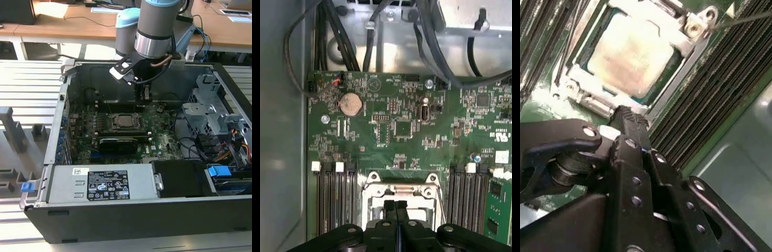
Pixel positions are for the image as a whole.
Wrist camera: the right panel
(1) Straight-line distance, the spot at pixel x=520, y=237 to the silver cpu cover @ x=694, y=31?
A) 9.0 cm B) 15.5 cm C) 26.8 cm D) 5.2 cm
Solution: B
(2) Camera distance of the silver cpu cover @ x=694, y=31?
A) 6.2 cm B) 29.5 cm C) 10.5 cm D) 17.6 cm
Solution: D
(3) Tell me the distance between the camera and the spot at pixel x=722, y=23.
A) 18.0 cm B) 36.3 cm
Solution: A
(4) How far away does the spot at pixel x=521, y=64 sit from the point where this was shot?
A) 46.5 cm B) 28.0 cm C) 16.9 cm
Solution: C
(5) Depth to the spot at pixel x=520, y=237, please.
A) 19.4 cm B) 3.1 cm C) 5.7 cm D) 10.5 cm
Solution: C
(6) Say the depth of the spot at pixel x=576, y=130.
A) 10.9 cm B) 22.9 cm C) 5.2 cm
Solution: A
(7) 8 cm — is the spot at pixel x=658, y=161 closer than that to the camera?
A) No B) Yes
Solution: A
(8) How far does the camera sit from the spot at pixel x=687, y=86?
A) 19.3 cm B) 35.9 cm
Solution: A
